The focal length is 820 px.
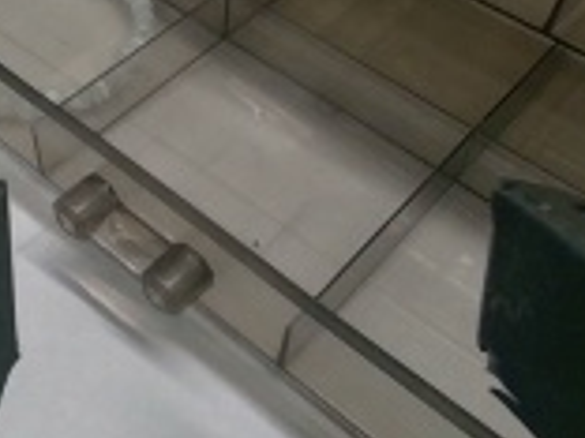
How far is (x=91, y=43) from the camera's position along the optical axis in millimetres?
218

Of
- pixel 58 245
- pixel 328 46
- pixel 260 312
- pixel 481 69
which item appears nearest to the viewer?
pixel 260 312

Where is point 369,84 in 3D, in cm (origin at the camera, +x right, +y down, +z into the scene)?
(1.9, -3.6, 22.0)

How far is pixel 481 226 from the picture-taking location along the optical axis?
0.197m

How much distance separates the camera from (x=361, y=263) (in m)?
0.177

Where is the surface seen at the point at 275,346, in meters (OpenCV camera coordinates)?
(-0.004, 0.025, 0.162)

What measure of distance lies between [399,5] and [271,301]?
8.9 centimetres

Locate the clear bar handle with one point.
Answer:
[133, 248]

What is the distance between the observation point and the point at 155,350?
0.543 feet

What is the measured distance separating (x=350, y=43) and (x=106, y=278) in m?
0.092

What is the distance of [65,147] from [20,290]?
3.2 centimetres

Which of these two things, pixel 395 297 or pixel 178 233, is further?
pixel 395 297

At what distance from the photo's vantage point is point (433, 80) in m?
0.208

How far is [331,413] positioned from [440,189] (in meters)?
0.062

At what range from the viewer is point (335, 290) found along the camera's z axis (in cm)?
17.0

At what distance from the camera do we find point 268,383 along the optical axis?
16.5 cm

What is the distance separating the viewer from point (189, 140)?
201mm

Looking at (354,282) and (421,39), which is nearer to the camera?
(354,282)
